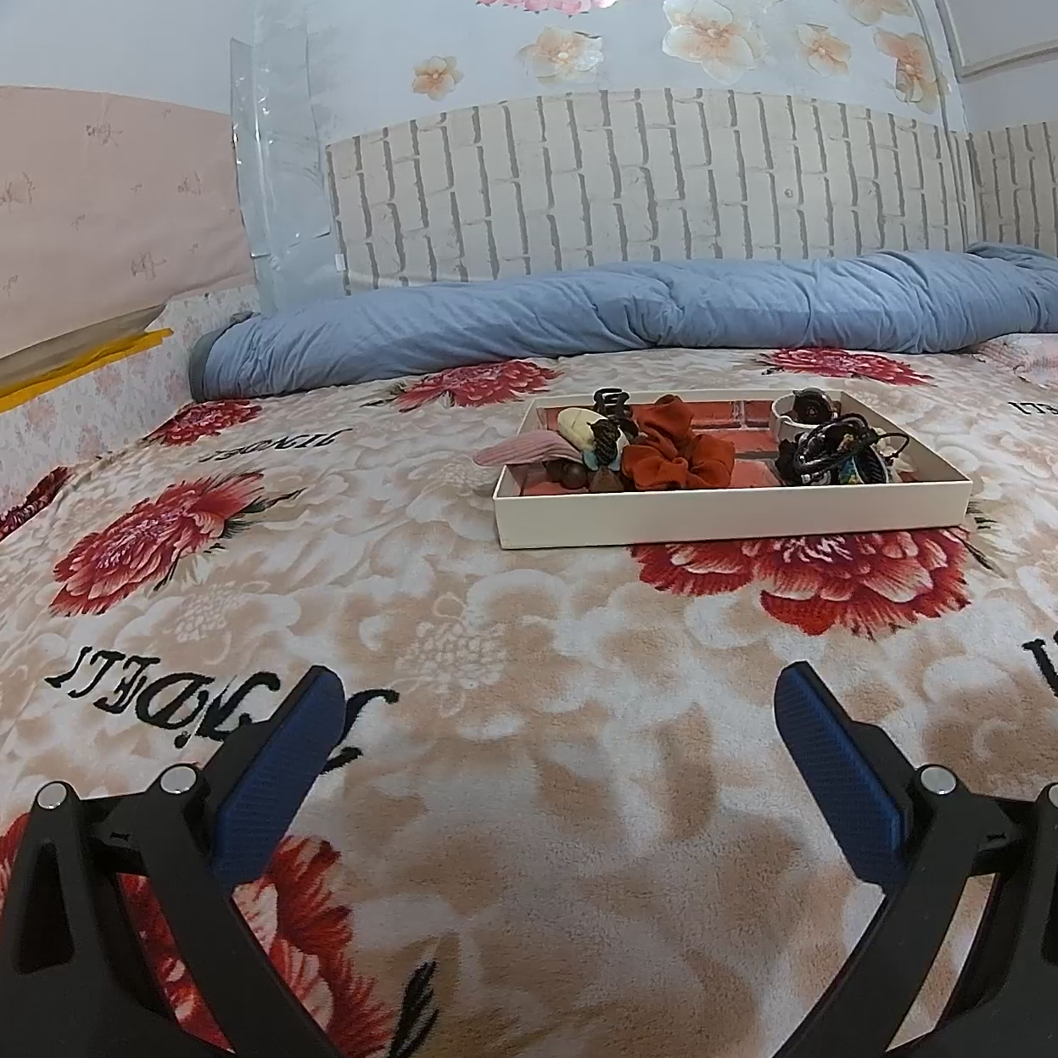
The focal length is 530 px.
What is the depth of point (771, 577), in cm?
27.8
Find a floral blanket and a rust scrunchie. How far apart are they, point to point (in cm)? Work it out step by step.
Floral blanket: pixel (563, 858), depth ≈ 14.6 cm
Rust scrunchie: pixel (667, 456), depth ≈ 35.8 cm
Offset in the image plane ≈ 17.3 cm
Depth offset = 35.8 − 14.6 = 21.2 cm
Total distance = √(offset in the image plane² + depth offset²) = √(17.3² + 21.2²) = 27.4 cm
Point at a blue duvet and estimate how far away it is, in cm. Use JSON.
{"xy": [912, 302], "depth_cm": 75.2}
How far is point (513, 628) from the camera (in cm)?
25.9
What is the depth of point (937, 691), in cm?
18.0
